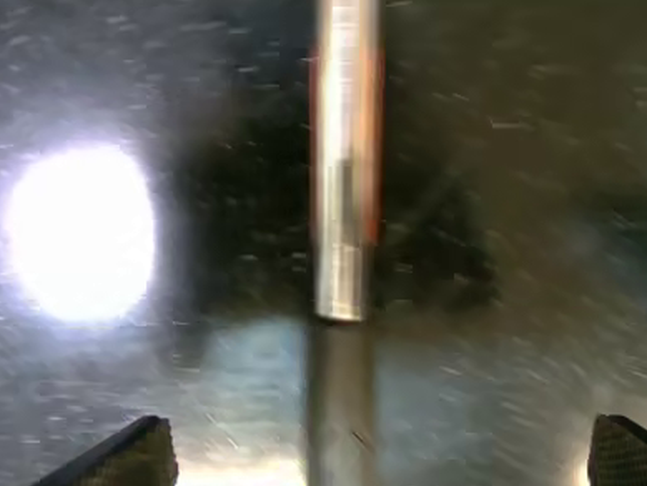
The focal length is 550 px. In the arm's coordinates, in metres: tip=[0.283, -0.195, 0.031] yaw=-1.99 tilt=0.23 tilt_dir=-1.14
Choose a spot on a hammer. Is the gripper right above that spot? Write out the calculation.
Hammer: at (341, 137)
Going straight down, the gripper lands at: (372, 374)
Gap right in the picture ≈ -0.007 m
Gap up in the picture ≈ 0.050 m
Picture right, in the arm's axes = (cos(yaw), sin(yaw)) = (cos(-1.99), sin(-1.99)) = (-0.407, -0.913)
Picture up, in the arm's axes = (-sin(yaw), cos(yaw)) = (0.913, -0.407)
Move = gap right × picture right + gap up × picture up = -0.007 × (-0.407, -0.913) + 0.050 × (0.913, -0.407) = (0.048, -0.014) m
Goal = tip + move = (0.283, -0.195) + (0.048, -0.014) = (0.331, -0.209) m
Distance to move = √(0.048² + (-0.014)²) = 0.050 m
Lined up (within 0.02 m)? 0.050 ≥ 0.02, so no
